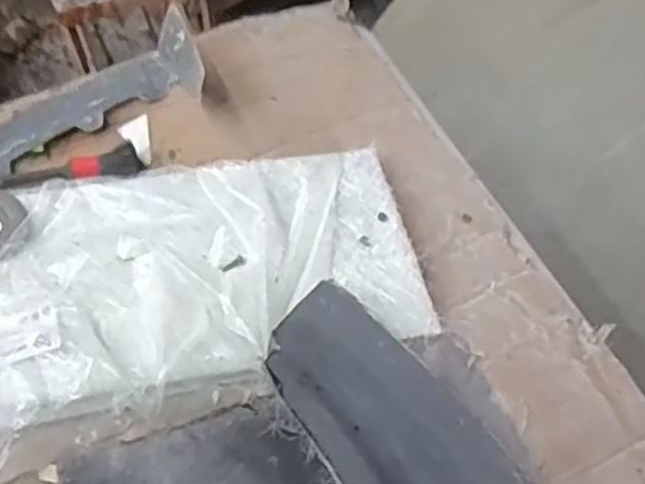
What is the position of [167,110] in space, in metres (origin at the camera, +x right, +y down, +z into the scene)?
(-0.218, -0.181, 1.050)

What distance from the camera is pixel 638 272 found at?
56.18 inches

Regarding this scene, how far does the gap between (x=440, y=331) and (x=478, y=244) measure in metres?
0.16

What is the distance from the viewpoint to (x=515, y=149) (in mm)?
1540

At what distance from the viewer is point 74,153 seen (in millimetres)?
983

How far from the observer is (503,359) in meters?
0.92

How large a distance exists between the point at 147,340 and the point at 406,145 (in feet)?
1.52

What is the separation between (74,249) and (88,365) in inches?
6.52

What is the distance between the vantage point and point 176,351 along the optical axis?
0.81 metres

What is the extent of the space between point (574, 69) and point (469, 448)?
901mm

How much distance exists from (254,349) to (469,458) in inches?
10.08

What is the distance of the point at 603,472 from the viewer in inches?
33.68

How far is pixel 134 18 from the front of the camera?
2120mm

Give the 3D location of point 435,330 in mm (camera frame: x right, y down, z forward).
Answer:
(128, 105, 902)

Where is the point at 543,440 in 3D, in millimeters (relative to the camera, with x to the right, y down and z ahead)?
(241, 221, 859)

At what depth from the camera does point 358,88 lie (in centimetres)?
110.3

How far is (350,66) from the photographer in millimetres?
1118
